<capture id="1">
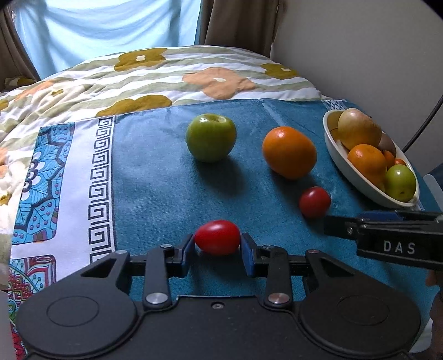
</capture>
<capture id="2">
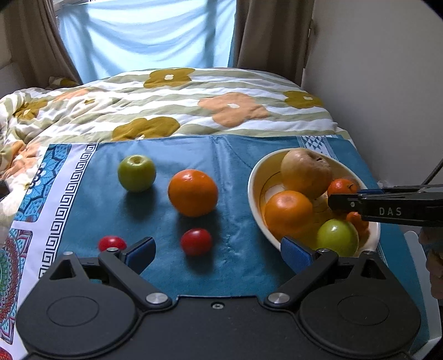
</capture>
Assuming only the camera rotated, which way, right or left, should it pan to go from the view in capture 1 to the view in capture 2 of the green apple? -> Right.
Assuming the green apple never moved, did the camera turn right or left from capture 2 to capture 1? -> Left.
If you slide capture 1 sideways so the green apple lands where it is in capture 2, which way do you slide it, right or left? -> Left.
